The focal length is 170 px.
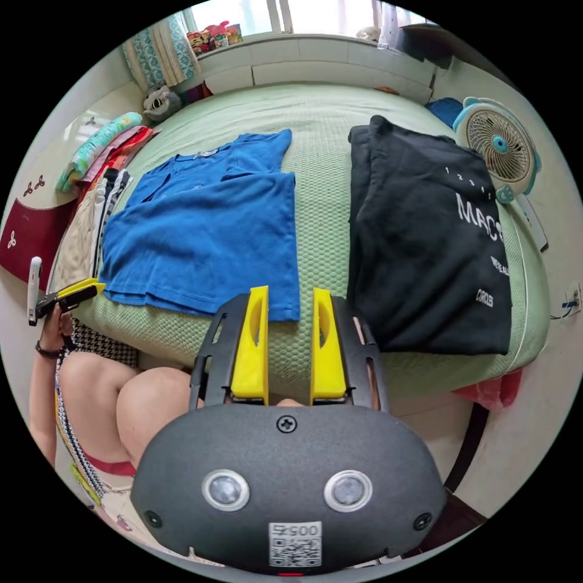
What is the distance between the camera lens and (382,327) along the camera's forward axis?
0.13 meters

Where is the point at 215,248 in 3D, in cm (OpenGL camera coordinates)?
(-10.6, 6.6, -21.1)

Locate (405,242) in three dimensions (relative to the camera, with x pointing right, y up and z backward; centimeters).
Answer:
(10.6, 5.0, -13.4)

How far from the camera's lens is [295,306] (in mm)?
190

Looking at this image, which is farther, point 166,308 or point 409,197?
point 166,308

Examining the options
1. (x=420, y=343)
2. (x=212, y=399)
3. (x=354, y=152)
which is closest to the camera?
(x=212, y=399)

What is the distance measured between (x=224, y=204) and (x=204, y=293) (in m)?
0.14

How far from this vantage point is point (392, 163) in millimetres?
149

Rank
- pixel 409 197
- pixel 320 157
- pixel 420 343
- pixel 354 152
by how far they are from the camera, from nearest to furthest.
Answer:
pixel 420 343
pixel 409 197
pixel 354 152
pixel 320 157

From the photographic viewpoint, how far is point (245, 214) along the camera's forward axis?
8.60 inches

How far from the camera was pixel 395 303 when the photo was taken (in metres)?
0.13

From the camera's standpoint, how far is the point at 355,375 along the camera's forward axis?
2.51 inches

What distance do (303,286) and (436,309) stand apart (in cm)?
14.3

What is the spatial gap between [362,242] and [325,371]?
0.368ft

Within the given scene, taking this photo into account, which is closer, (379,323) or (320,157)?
(379,323)

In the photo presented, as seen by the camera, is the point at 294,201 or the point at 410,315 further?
the point at 294,201

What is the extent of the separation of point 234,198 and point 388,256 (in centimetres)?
22.6

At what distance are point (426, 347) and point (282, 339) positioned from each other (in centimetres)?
14.9

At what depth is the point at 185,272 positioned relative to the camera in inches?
8.16

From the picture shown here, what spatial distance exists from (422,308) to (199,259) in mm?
265

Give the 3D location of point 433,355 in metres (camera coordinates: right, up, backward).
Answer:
(0.182, -0.077, -0.167)

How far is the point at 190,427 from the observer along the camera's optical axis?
40mm

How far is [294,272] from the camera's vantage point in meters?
0.20
